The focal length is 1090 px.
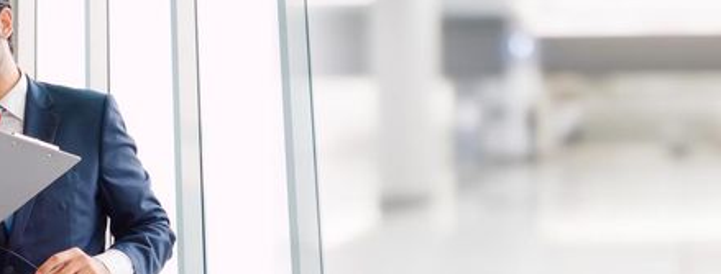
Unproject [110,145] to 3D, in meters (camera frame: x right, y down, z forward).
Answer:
(-0.50, 0.02, 2.18)

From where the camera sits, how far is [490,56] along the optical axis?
5.92 feet

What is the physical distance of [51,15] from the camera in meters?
5.23

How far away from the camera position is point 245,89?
3596 mm

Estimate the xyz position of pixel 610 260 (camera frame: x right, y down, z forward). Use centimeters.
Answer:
(38, 19, 170)

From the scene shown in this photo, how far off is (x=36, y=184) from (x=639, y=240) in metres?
1.00

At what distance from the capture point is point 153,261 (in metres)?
2.13

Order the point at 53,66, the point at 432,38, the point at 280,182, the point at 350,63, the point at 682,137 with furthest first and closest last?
the point at 53,66, the point at 280,182, the point at 350,63, the point at 432,38, the point at 682,137

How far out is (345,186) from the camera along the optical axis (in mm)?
2426

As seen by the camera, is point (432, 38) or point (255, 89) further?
point (255, 89)

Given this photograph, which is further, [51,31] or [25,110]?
[51,31]

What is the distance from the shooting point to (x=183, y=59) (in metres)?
3.68

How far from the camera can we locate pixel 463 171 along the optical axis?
186 cm

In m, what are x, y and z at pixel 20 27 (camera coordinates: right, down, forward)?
(-1.66, -0.54, 5.27)

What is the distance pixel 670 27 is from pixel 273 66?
195cm

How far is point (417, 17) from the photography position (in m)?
1.98

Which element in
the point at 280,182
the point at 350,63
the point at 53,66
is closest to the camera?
the point at 350,63

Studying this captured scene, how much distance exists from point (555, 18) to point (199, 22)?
225 centimetres

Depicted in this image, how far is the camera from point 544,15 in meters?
1.71

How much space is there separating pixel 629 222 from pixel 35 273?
3.42 feet

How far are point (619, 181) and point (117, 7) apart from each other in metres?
3.24

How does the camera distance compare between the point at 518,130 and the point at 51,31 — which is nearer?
the point at 518,130

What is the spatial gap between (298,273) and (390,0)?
3.27 ft
